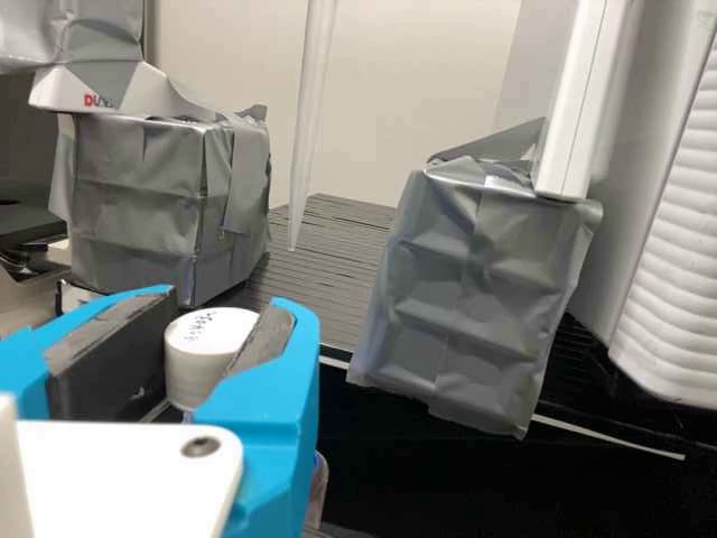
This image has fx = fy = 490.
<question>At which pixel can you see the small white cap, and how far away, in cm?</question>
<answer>column 207, row 356, 11.1 cm</answer>
